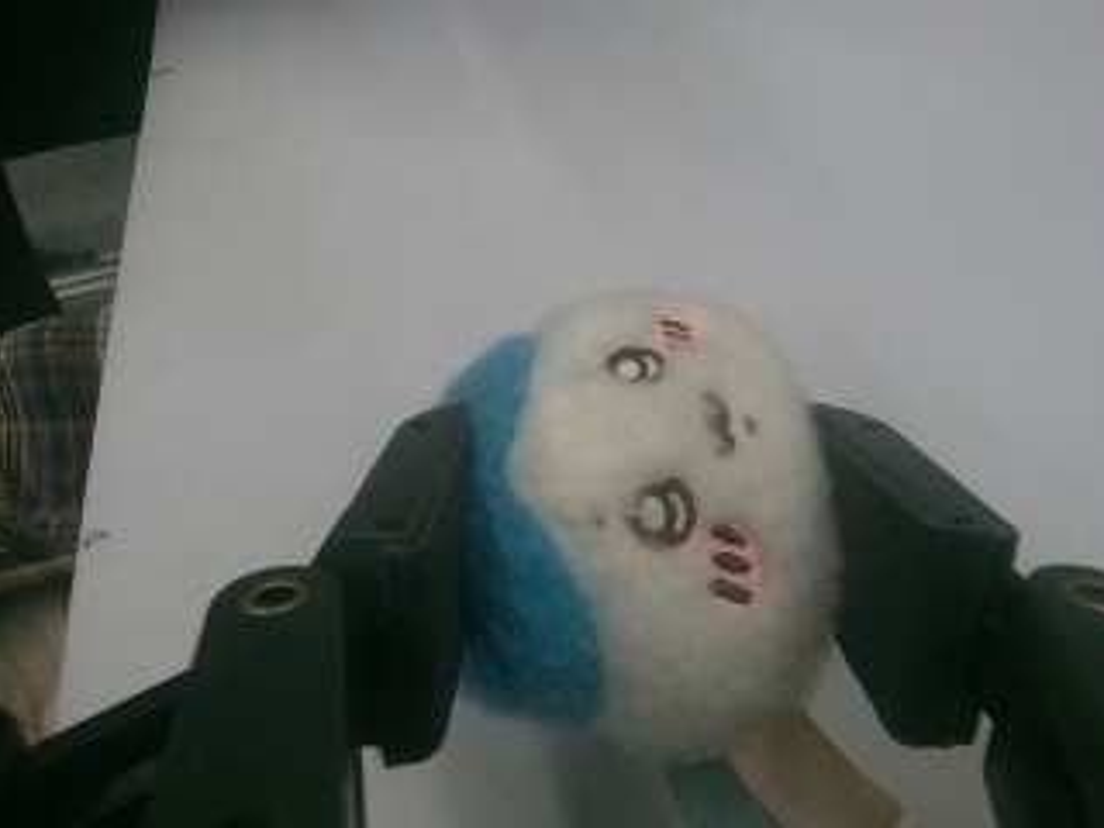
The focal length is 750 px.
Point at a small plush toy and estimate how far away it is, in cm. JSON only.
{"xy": [653, 560], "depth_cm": 7.6}
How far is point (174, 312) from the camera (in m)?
0.192
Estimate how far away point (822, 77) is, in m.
0.246
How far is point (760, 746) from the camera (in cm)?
7.7
